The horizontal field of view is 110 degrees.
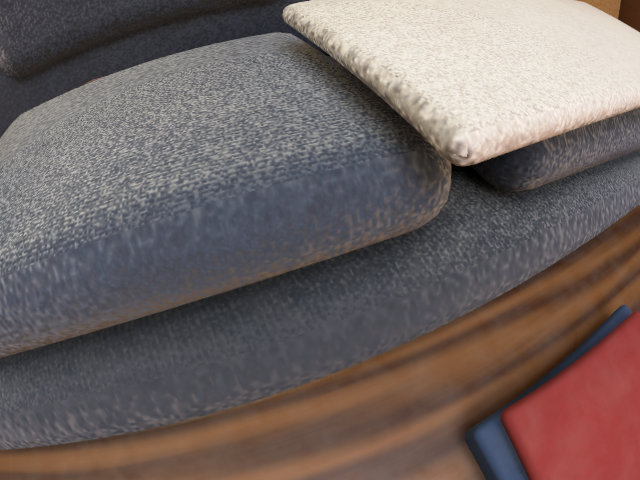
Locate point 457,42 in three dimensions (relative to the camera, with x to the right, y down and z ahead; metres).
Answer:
(0.156, -0.225, 0.310)

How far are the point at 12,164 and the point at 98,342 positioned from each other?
0.309m

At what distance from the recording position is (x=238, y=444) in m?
0.291

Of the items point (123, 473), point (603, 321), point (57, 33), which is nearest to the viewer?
point (123, 473)

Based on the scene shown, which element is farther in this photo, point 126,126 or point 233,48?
point 233,48

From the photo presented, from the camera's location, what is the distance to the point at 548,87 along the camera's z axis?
249 millimetres

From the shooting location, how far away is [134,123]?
1.178 feet

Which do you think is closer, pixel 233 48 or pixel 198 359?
pixel 198 359

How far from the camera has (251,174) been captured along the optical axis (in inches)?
10.93

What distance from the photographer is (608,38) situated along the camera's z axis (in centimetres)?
37.9

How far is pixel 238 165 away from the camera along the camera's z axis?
0.923ft

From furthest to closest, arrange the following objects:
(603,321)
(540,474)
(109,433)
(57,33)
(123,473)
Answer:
(57,33) → (603,321) → (109,433) → (123,473) → (540,474)

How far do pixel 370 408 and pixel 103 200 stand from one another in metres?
0.334

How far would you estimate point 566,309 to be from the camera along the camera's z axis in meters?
0.376

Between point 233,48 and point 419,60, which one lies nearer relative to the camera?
point 419,60

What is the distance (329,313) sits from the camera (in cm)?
33.8

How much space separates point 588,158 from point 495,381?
387 millimetres

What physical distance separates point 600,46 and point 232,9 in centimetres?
78.3

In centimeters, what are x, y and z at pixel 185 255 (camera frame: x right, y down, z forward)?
(-11.0, 1.3, 25.8)

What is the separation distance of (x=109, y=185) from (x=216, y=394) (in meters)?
0.234

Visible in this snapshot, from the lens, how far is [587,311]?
370mm

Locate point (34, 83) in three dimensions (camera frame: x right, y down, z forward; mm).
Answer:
(-714, -391, 548)

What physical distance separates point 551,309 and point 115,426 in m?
0.566
